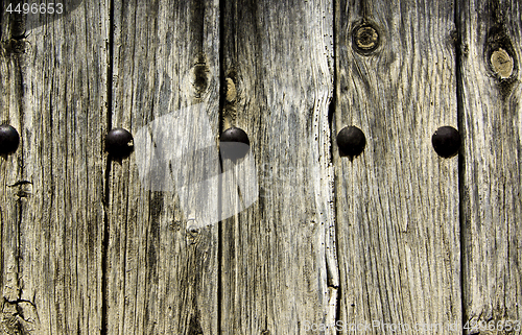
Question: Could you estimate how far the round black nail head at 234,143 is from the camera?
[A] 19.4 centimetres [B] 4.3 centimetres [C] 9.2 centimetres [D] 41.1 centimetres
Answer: D

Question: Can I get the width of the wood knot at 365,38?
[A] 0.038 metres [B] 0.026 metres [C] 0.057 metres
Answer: B

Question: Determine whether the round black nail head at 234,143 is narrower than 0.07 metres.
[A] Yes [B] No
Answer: A

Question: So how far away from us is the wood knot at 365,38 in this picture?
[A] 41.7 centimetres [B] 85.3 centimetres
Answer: A

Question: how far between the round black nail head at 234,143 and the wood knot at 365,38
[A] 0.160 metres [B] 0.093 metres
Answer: A

